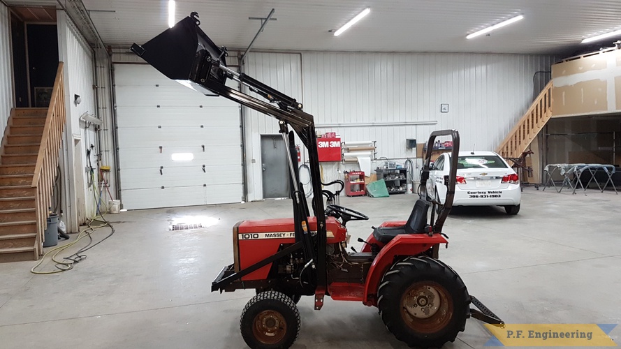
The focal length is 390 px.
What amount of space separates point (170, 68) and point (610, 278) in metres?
5.34

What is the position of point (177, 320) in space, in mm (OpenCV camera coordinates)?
(-1293, 1419, 3824)

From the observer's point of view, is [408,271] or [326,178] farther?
[326,178]

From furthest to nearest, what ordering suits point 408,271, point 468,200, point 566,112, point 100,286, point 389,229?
1. point 566,112
2. point 468,200
3. point 100,286
4. point 389,229
5. point 408,271

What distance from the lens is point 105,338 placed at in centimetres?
348

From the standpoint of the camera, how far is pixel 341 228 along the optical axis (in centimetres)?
335

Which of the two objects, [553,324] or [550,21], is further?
[550,21]

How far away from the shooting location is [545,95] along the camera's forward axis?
15.0 m

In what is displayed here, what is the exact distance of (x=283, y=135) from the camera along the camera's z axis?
3.24m

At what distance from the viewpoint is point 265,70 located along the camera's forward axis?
13.3 meters

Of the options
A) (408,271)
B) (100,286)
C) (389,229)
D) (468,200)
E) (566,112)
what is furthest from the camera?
(566,112)

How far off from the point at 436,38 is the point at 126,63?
32.5 feet

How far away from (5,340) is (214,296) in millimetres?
1885

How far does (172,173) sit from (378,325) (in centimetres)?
1042

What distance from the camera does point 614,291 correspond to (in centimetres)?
427

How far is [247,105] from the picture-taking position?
9.60ft

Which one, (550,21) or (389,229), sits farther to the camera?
(550,21)

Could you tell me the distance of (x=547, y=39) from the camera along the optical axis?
13.5 m

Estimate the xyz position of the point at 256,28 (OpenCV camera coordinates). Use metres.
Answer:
(-1.55, -4.19, 11.30)

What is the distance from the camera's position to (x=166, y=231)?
332 inches

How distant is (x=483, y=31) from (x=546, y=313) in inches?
411

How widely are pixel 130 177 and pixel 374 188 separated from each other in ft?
26.2

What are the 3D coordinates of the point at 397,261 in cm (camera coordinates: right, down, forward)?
(75, 75, 339)
